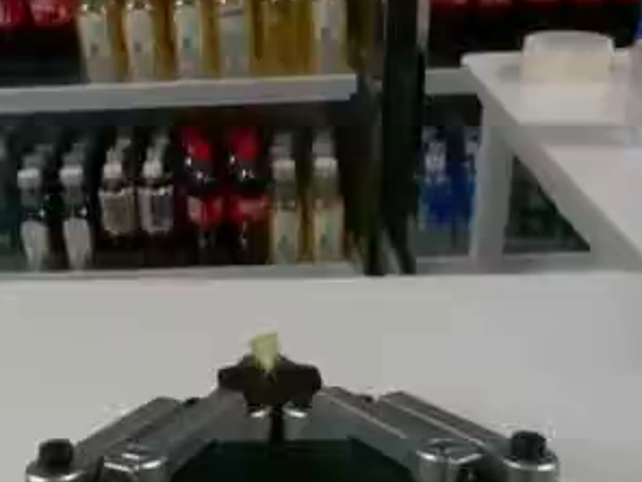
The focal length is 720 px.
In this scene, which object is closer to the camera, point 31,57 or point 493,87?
point 493,87

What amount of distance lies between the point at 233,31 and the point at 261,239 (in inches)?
13.89

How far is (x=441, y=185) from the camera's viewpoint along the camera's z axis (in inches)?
47.24

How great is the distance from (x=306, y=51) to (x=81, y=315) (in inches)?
31.25

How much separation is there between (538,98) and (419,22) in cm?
26.7

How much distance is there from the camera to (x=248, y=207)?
1.20m

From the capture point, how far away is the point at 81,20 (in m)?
1.07

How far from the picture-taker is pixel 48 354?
38.5 cm

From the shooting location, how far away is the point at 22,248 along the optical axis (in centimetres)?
123.5

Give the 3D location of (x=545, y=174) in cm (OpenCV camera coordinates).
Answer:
(19.5, -5.9, 65.1)

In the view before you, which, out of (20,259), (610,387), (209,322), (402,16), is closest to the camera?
(610,387)

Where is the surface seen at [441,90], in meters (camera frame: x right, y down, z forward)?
(0.181, -0.231, 1.118)

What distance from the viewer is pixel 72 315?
0.42 m

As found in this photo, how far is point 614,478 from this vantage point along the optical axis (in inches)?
12.46

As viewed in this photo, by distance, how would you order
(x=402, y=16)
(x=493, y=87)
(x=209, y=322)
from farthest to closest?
(x=402, y=16)
(x=493, y=87)
(x=209, y=322)

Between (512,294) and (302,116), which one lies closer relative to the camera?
(512,294)

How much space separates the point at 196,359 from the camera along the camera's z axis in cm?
38.3

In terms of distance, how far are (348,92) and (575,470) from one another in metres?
0.89

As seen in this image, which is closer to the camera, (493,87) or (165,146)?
(493,87)

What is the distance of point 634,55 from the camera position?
67.8cm

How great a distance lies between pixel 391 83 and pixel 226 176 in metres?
0.33

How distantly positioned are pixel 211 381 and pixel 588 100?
594 mm

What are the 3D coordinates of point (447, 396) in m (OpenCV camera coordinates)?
(0.061, 0.076, 0.361)
